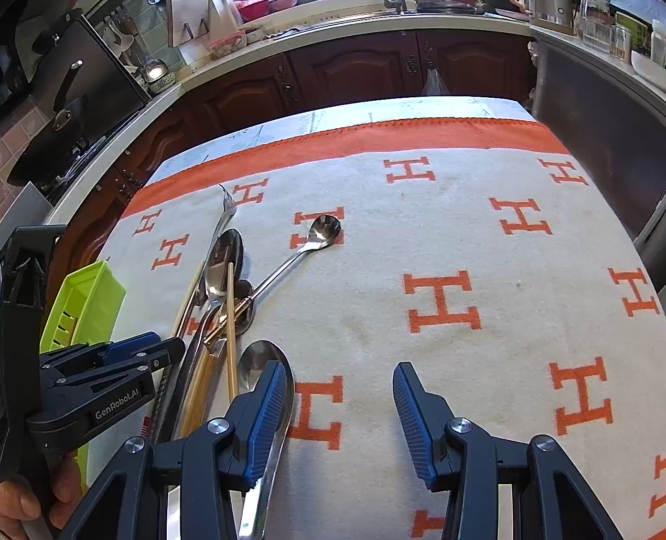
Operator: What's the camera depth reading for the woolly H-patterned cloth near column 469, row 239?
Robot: approximately 8.1 in
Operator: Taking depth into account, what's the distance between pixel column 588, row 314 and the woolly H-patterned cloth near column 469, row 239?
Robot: approximately 4.3 in
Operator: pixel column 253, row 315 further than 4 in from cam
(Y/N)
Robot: Y
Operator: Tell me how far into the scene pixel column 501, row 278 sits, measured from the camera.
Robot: approximately 7.1 in
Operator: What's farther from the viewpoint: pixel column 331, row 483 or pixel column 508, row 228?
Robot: pixel column 508, row 228
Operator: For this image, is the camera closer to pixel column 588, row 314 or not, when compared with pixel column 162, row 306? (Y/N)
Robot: Y
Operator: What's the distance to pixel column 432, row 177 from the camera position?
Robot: approximately 10.2 in
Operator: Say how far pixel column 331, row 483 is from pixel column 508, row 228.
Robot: approximately 8.7 in
